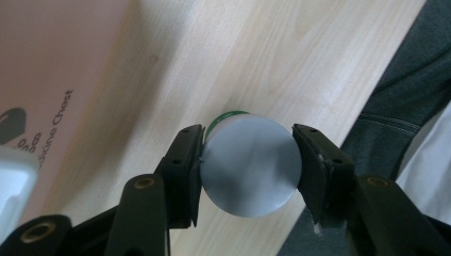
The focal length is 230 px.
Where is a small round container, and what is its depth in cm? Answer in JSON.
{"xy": [251, 165], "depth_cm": 9.0}
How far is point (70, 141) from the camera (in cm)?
15.4
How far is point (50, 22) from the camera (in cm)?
8.5
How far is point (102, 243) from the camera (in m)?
0.061
